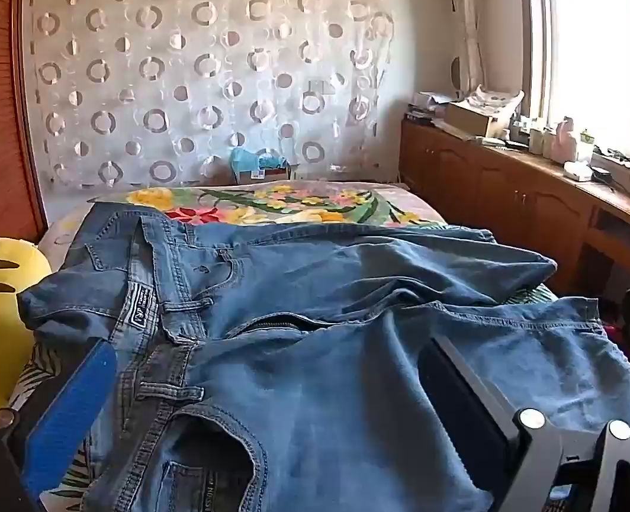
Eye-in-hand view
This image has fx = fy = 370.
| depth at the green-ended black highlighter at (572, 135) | No green-ended black highlighter in view |
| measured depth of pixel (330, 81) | 2.07 metres |
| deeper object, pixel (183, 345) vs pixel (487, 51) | Pixel (487, 51) |
